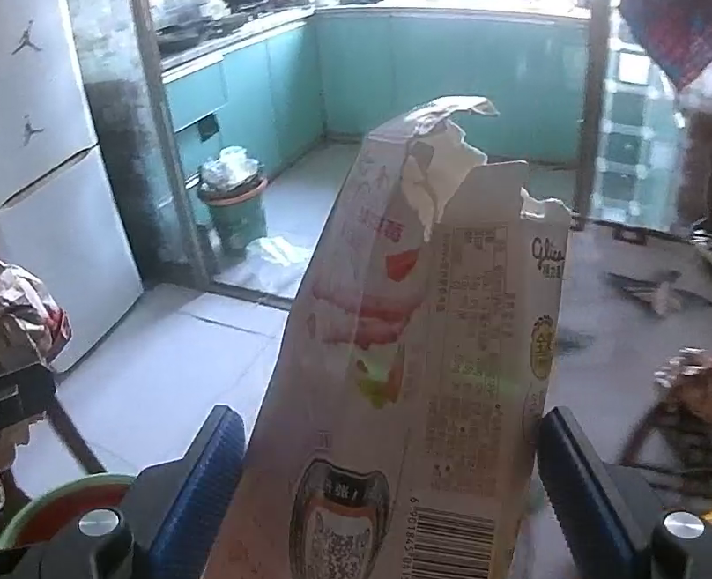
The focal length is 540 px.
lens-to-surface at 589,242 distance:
0.63 meters
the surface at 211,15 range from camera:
2.30 meters
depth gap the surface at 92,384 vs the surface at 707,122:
0.64 meters
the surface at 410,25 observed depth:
2.42 meters
